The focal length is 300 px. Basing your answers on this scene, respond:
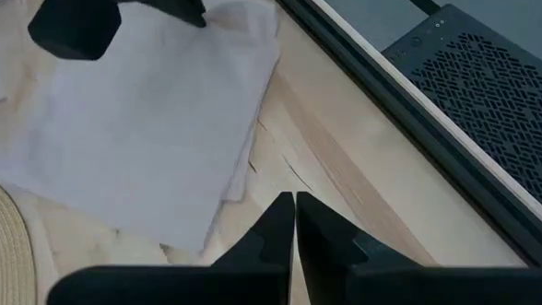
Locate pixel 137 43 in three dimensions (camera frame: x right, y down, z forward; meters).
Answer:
(-0.153, -0.125, 0.337)

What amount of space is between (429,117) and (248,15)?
0.221 meters

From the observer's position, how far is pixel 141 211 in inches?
10.21

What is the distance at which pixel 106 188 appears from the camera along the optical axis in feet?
0.888

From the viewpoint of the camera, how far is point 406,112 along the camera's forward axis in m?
0.256

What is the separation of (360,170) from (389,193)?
0.029m

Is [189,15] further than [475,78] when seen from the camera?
No

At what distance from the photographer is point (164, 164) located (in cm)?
27.5

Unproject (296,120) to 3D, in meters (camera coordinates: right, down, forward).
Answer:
(0.023, -0.030, 0.280)

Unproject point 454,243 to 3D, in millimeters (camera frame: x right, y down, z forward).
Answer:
(139, 69, 227)

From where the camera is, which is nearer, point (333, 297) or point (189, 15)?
point (333, 297)

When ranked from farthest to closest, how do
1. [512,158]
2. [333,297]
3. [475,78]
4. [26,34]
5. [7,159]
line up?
[475,78]
[512,158]
[26,34]
[7,159]
[333,297]

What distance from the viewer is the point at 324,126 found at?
0.275m

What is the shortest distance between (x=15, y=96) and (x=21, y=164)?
92 mm

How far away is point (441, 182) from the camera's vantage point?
24.6 cm

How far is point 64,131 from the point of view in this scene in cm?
30.0

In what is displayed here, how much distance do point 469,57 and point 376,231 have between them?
1.535 ft

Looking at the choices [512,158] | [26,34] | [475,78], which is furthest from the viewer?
[475,78]

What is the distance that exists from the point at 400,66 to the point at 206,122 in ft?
1.340

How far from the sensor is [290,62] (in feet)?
1.005

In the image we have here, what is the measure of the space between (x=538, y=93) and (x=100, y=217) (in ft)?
2.153

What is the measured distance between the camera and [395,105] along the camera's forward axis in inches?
10.23
